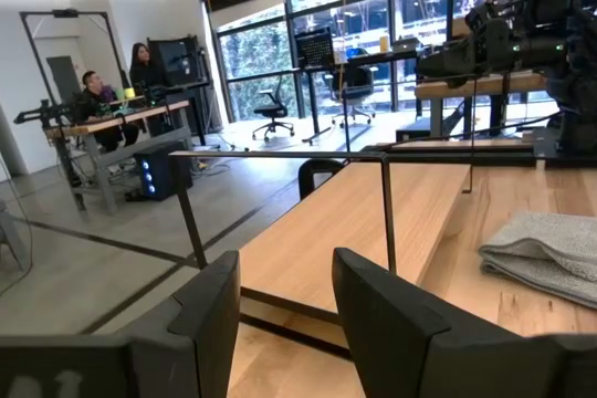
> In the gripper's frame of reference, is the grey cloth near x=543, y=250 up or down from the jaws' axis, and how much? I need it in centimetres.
You'd move 10.6 cm down.
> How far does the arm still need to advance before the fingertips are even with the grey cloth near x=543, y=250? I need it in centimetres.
The grey cloth near x=543, y=250 is 21.3 cm ahead.
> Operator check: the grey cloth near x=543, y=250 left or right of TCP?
The grey cloth near x=543, y=250? right.
